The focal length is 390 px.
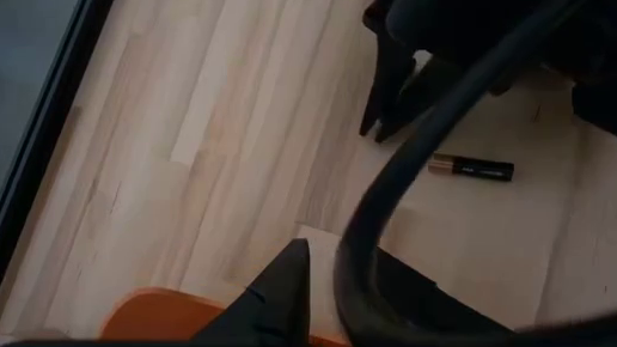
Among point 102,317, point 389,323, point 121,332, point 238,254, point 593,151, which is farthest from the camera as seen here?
point 102,317

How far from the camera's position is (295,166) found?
10.14 inches

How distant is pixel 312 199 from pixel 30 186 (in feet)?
0.860

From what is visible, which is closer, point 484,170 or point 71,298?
point 484,170

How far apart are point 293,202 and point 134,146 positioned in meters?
0.150

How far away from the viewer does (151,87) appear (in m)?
0.320

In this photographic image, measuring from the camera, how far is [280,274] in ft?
0.261

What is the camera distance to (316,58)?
275mm

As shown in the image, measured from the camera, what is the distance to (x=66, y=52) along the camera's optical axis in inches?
13.58

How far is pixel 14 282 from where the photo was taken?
313 millimetres

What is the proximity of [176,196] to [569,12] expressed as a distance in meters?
0.249

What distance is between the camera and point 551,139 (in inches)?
8.42

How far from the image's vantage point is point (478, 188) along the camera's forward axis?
0.717ft

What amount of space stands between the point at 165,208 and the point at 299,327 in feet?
0.780

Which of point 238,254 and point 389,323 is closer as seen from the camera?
point 389,323

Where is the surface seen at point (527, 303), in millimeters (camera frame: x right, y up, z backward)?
(110, -65, -197)

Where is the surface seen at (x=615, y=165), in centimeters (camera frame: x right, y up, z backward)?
(15.4, 0.4, -20.1)

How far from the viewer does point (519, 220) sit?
0.208m

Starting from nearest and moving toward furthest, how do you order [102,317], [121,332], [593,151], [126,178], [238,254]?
1. [121,332]
2. [593,151]
3. [238,254]
4. [102,317]
5. [126,178]

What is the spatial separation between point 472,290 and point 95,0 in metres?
0.392

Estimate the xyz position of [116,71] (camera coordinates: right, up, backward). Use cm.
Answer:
(-17.2, 9.1, -33.9)

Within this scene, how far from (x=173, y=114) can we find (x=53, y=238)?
14.9 centimetres

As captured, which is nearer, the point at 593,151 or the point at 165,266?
the point at 593,151
